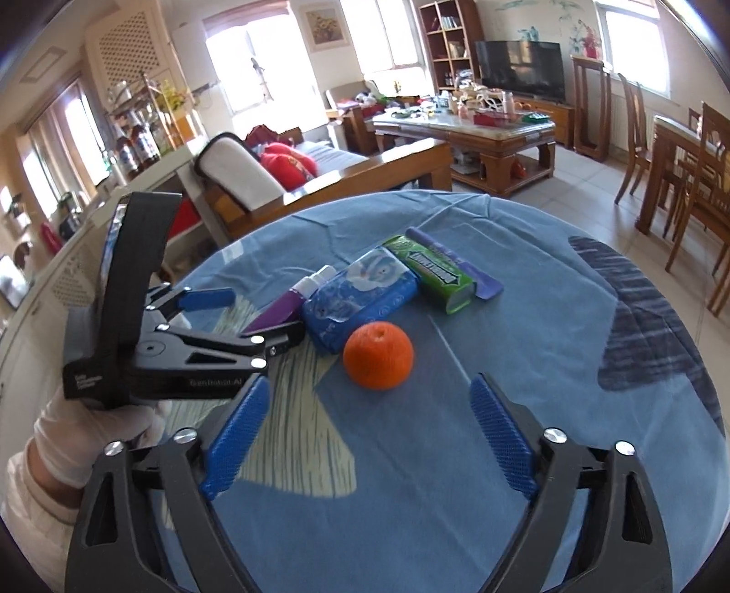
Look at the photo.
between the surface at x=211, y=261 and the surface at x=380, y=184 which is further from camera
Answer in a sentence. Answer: The more distant is the surface at x=380, y=184.
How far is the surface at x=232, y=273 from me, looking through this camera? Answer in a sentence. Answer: I'd say 30.5 centimetres.
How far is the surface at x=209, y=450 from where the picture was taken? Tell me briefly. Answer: Somewhere near 6.4 centimetres.
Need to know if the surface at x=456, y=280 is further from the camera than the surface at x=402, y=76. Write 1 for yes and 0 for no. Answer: 0
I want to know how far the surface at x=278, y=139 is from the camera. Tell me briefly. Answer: Close to 235.3 centimetres.
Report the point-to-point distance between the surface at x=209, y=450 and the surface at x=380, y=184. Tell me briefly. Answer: Close to 104.6 centimetres.
